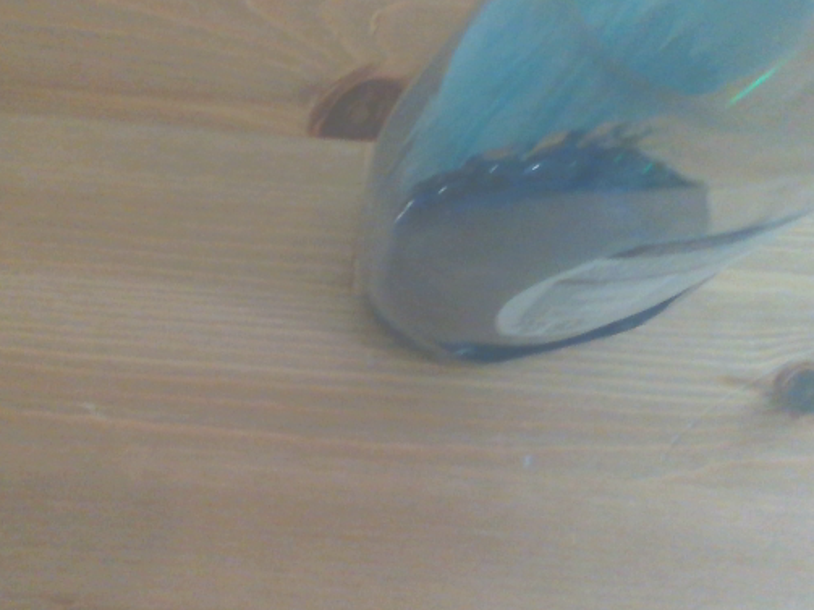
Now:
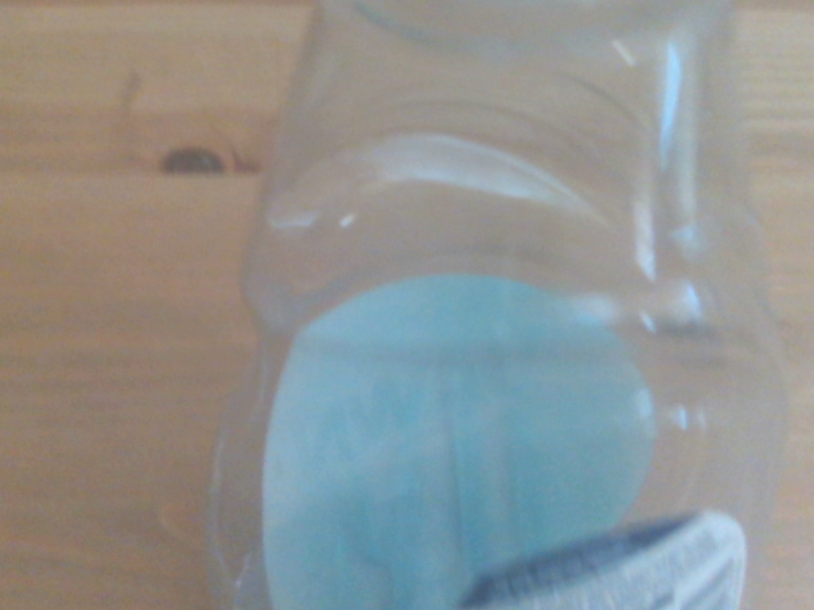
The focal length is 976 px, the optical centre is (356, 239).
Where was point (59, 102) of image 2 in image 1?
out of view
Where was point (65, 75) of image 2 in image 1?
out of view
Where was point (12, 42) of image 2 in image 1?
out of view
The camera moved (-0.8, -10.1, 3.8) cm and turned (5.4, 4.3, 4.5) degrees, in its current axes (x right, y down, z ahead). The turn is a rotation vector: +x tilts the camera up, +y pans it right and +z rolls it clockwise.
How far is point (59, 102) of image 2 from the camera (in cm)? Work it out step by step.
Match in image 1: out of view, so can't triangulate
Depth ≈ 29.9 cm
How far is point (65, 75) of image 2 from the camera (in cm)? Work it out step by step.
Match in image 1: out of view, so can't triangulate
Depth ≈ 30.2 cm
